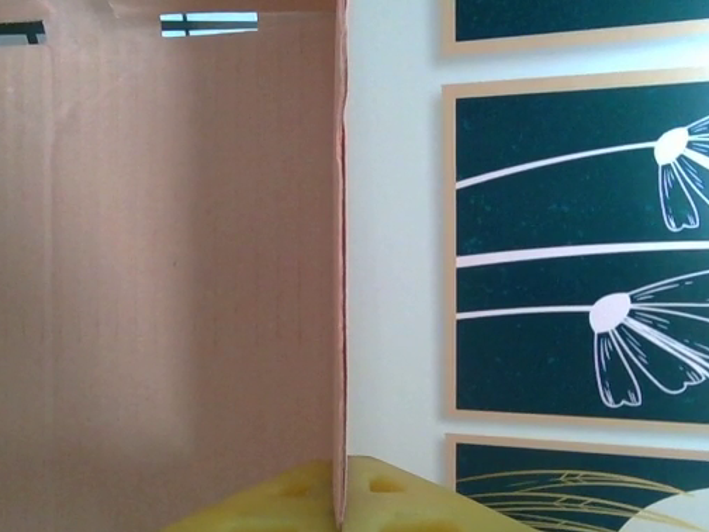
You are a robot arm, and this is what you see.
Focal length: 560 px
[request] What is the depth value of pixel 549,263 (mm)?
[reply] 503
[request] Need to know if pixel 393,156 is further from the camera than pixel 35,462.
[reply] yes
[request] At what distance from the camera does pixel 379,145 appear (mm)?
[reply] 486
[request] Find the real distance, not the image one, between pixel 511,251 and pixel 393,156. Measure in mm.
[reply] 135
[request] Depth of pixel 611,370 from the viewer (mm)?
[reply] 531
